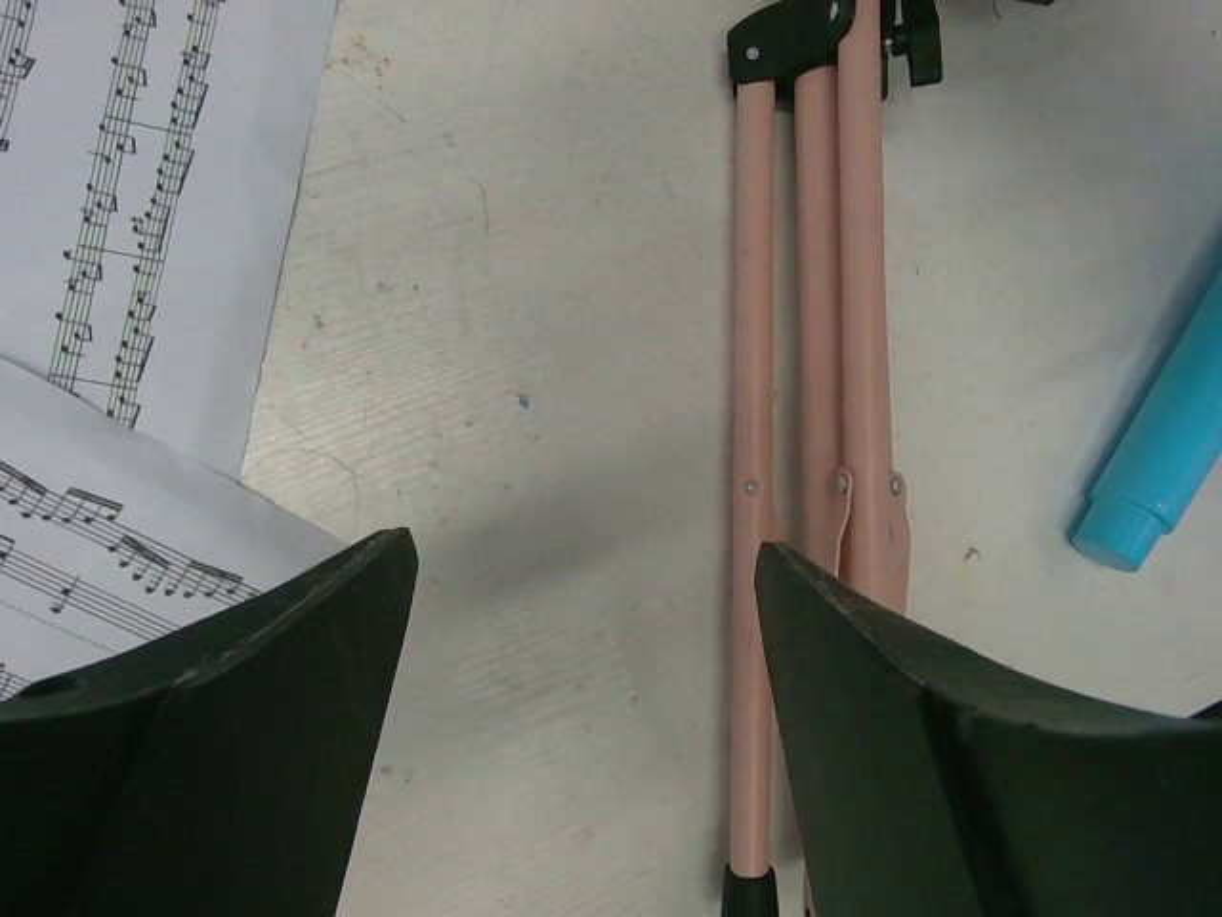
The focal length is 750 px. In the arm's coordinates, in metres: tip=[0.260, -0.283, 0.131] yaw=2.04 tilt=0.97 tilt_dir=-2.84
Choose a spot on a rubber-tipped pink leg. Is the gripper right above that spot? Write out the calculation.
Rubber-tipped pink leg: at (753, 511)
Spot straight below the gripper: (516, 536)
Gap right in the picture ≈ 0.081 m
Gap up in the picture ≈ 0.011 m
Picture right, in the arm's axes = (cos(yaw), sin(yaw)) = (cos(2.04), sin(2.04)) = (-0.452, 0.892)
Picture up, in the arm's axes = (-sin(yaw), cos(yaw)) = (-0.892, -0.452)
Move = gap right × picture right + gap up × picture up = 0.081 × (-0.452, 0.892) + 0.011 × (-0.892, -0.452) = (-0.046, 0.067) m
Target = tip + move = (0.260, -0.283) + (-0.046, 0.067) = (0.214, -0.216) m
Distance to move = √((-0.046)² + 0.067²) = 0.081 m
Lined up (within 0.02 m)? 0.081 ≥ 0.02, so no
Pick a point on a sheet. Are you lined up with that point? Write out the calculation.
Sheet: at (155, 115)
Spot straight below the gripper: (516, 536)
Gap right in the picture ≈ -0.119 m
Gap up in the picture ≈ 0.133 m
Picture right, in the arm's axes = (cos(yaw), sin(yaw)) = (cos(2.04), sin(2.04)) = (-0.452, 0.892)
Picture up, in the arm's axes = (-sin(yaw), cos(yaw)) = (-0.892, -0.452)
Move = gap right × picture right + gap up × picture up = -0.119 × (-0.452, 0.892) + 0.133 × (-0.892, -0.452) = (-0.065, -0.166) m
Target = tip + move = (0.260, -0.283) + (-0.065, -0.166) = (0.195, -0.449) m
Distance to move = √((-0.065)² + (-0.166)²) = 0.178 m
Lined up (within 0.02 m)? 0.178 ≥ 0.02, so no
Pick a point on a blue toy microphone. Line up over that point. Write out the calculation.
Blue toy microphone: at (1165, 457)
Spot straight below the gripper: (516, 536)
Gap right in the picture ≈ 0.249 m
Gap up in the picture ≈ 0.034 m
Picture right, in the arm's axes = (cos(yaw), sin(yaw)) = (cos(2.04), sin(2.04)) = (-0.452, 0.892)
Picture up, in the arm's axes = (-sin(yaw), cos(yaw)) = (-0.892, -0.452)
Move = gap right × picture right + gap up × picture up = 0.249 × (-0.452, 0.892) + 0.034 × (-0.892, -0.452) = (-0.143, 0.207) m
Target = tip + move = (0.260, -0.283) + (-0.143, 0.207) = (0.117, -0.076) m
Distance to move = √((-0.143)² + 0.207²) = 0.252 m
Lined up to begin with (within 0.02 m)? 0.252 ≥ 0.02, so no
